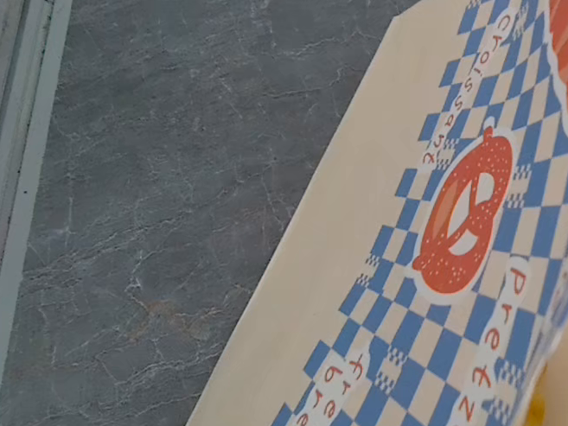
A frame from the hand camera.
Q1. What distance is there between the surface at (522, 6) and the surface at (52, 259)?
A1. Roughly 0.374 metres.

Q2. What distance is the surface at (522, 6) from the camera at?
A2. Roughly 0.132 metres.

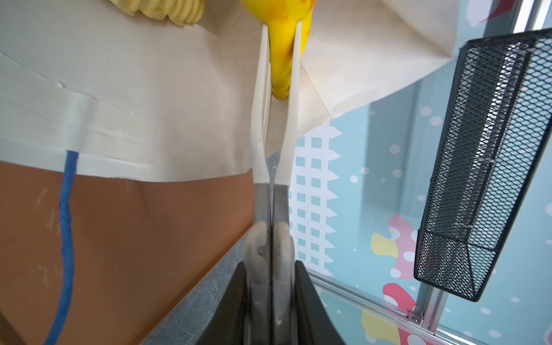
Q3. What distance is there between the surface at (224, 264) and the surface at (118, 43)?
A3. Roughly 0.376 metres.

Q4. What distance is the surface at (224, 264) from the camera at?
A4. Roughly 0.404 metres.

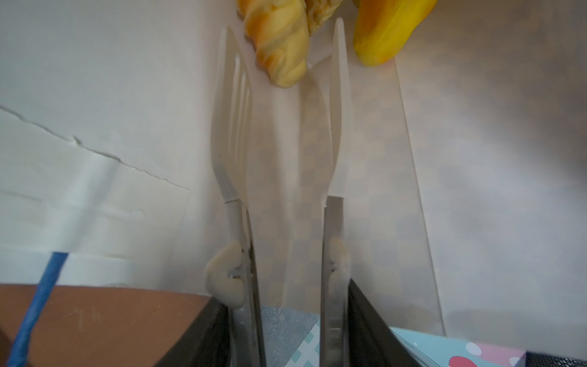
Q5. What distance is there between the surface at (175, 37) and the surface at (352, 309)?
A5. Roughly 0.134 metres.

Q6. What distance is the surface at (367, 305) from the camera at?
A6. Roughly 0.075 metres.

